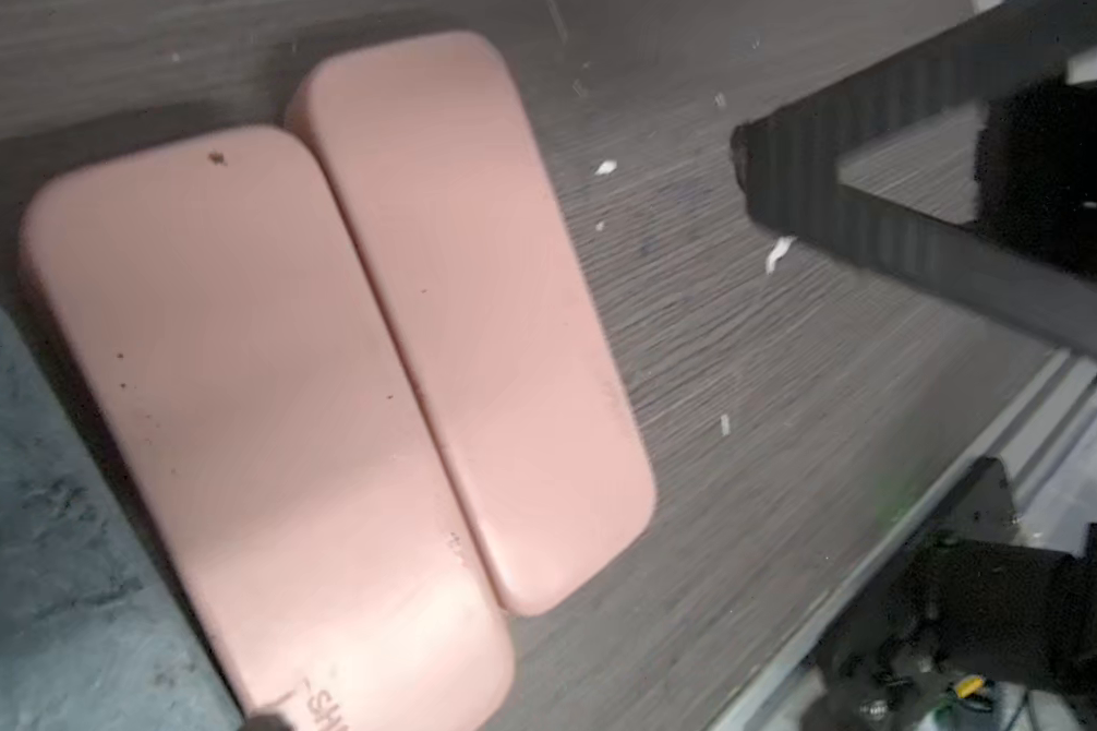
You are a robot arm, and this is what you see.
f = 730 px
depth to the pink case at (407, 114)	20.2 cm
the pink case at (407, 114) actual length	15.8 cm
